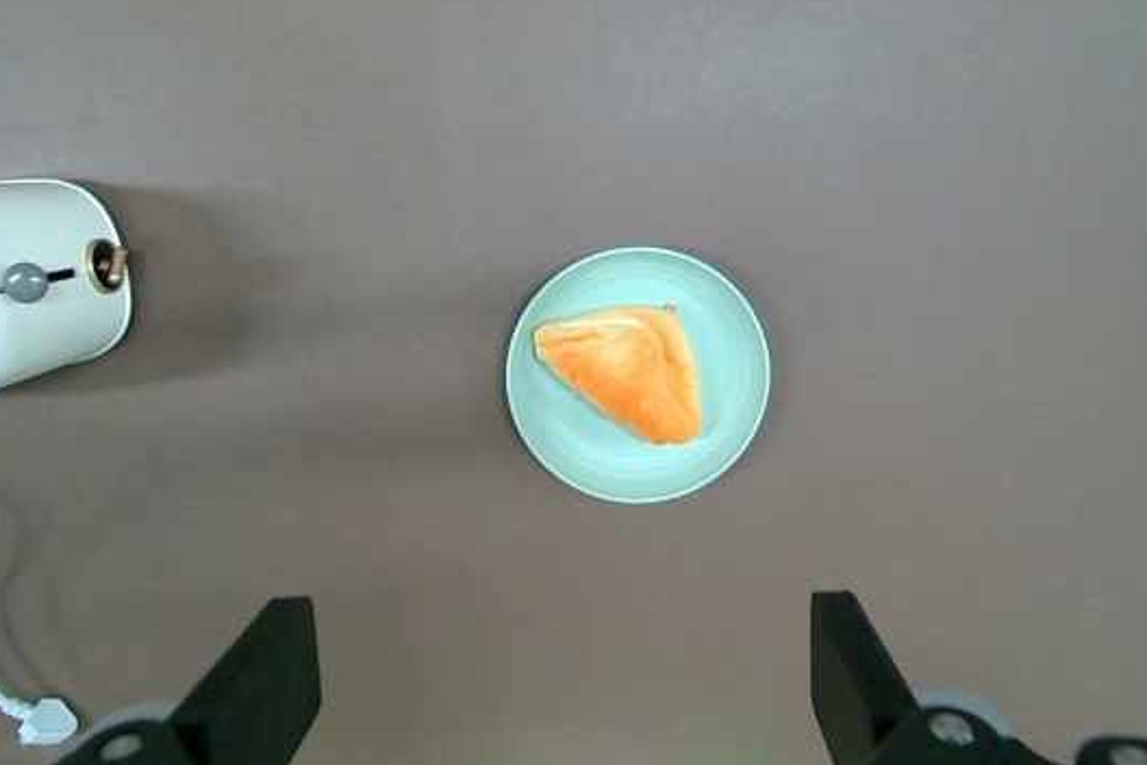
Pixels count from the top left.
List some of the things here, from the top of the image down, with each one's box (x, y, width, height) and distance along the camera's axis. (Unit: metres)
1. light green plate: [506, 248, 265, 256], 0.653 m
2. orange toast triangle: [534, 306, 168, 137], 0.618 m

